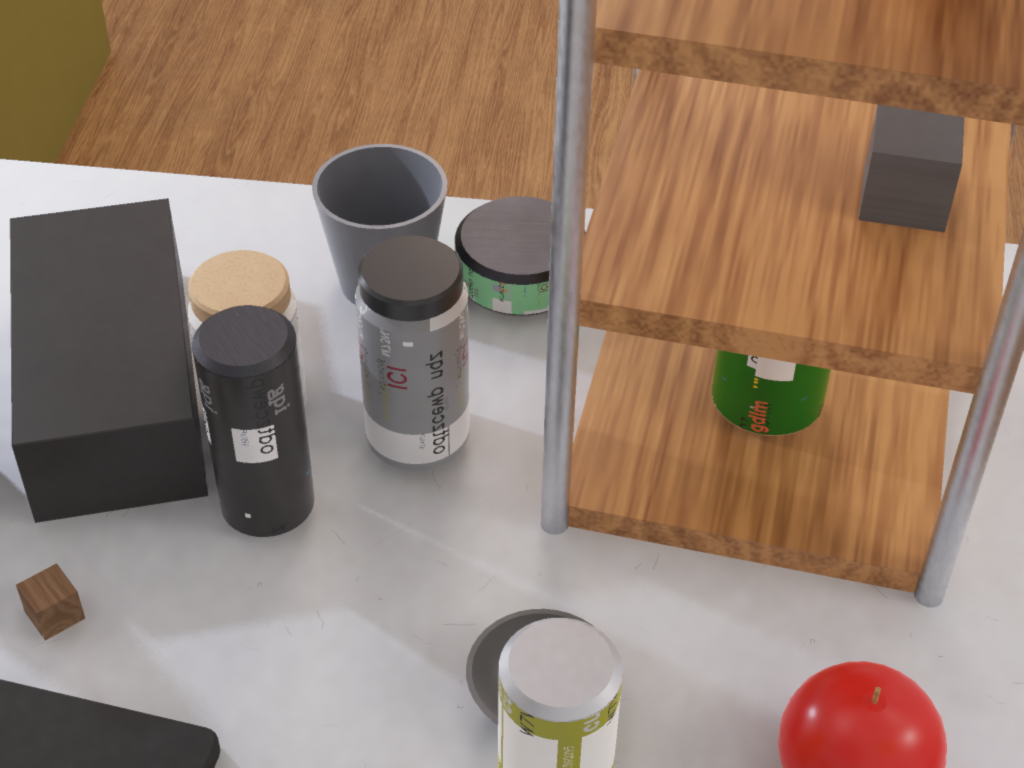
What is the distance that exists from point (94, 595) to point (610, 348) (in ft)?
1.102

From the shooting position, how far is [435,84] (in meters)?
2.505

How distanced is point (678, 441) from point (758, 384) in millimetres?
60

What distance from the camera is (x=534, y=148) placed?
2396 millimetres

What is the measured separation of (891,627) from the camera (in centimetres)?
88.4

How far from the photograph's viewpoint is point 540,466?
96.2 centimetres

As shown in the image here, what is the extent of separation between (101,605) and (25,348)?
15.6 centimetres

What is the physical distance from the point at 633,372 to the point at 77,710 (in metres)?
0.375

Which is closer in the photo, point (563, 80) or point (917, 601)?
point (563, 80)

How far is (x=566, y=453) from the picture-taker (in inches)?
34.63

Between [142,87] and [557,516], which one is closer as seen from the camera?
[557,516]

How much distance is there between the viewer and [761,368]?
91.5 cm

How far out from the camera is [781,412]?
0.936m

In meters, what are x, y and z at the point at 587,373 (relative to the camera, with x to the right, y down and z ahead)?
(0.046, -0.006, 1.016)

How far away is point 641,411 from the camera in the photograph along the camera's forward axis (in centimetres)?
96.9

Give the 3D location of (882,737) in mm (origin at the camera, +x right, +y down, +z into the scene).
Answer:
(169, 161, 754)

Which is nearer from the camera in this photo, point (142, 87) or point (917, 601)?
point (917, 601)
